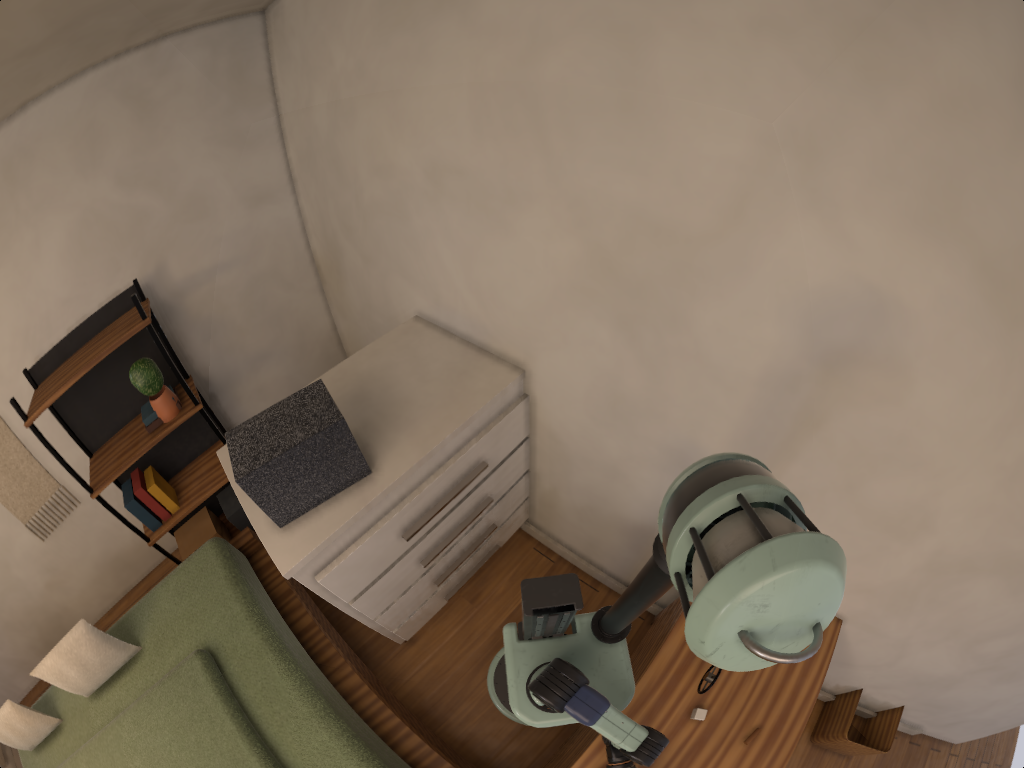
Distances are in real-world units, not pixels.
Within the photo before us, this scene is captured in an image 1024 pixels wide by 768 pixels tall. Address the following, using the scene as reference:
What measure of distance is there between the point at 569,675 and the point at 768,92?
102.0cm

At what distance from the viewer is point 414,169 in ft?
3.38

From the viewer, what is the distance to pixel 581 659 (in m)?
0.65

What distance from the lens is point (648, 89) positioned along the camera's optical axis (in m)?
0.52

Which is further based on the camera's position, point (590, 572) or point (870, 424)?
point (590, 572)

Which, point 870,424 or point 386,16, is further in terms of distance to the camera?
point 386,16

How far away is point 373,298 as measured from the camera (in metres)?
1.69

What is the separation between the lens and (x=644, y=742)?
44.1 centimetres

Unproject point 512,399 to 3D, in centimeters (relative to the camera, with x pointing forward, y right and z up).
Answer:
(127.5, 0.2, -5.1)

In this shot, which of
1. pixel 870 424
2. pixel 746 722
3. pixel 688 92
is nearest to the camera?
pixel 688 92

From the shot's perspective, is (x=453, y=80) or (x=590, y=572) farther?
(x=590, y=572)

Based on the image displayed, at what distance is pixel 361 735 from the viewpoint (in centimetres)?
83.6

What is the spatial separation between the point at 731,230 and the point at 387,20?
108.5 cm

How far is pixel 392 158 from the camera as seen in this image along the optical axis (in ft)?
3.48

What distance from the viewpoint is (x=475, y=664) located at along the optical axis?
4.796 feet

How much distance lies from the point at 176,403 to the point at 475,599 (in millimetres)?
1727

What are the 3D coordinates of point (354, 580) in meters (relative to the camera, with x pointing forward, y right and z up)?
(0.947, -0.453, -0.565)

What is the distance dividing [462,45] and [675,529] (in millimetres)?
1036

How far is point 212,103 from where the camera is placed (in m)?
1.06

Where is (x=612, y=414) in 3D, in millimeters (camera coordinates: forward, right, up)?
(1081, 289, -88)

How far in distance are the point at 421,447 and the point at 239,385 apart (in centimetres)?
161.1

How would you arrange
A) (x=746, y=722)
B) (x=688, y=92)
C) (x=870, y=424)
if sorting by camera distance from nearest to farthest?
(x=688, y=92) → (x=870, y=424) → (x=746, y=722)

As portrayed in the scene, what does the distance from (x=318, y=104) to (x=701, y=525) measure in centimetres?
177.0
